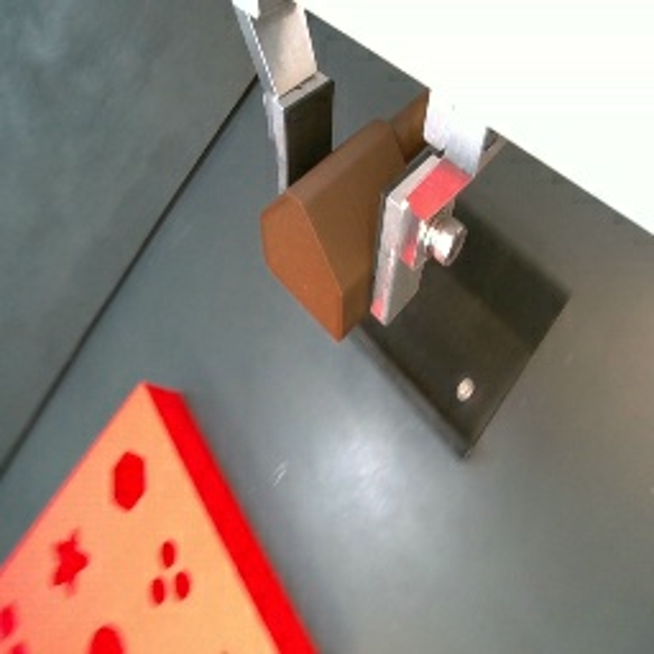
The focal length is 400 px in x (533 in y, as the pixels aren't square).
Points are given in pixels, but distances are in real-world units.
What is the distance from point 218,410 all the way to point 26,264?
21.8cm

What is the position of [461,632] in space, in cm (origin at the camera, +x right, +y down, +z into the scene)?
(9.5, 15.2, 26.6)

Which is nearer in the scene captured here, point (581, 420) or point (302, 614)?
point (581, 420)

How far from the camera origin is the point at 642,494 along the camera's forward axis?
0.249 m

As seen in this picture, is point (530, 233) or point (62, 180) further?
point (62, 180)

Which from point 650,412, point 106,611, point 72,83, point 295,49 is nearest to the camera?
point 295,49

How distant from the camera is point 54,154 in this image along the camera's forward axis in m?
0.366

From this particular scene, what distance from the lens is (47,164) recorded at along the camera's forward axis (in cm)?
36.7

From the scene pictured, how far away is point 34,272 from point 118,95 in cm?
15.2

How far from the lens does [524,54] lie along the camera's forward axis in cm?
6.6

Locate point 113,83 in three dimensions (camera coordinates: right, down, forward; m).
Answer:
(-0.190, -0.171, 0.367)

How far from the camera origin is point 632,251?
0.275 metres

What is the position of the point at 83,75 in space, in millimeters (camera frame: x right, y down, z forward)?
(-214, -173, 358)

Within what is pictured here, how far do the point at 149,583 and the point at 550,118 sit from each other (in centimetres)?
32.3

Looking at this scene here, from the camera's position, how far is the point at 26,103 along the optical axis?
0.351 meters

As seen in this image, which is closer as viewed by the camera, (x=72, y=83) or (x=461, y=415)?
(x=461, y=415)

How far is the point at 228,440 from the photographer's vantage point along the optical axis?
346 millimetres

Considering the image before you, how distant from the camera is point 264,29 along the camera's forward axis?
4.85 inches

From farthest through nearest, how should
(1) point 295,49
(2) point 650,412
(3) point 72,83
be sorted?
1. (3) point 72,83
2. (2) point 650,412
3. (1) point 295,49

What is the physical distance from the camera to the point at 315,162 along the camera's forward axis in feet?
0.492

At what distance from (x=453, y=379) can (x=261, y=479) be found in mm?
164

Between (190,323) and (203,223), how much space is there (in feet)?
0.252

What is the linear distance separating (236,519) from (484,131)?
28.5 cm
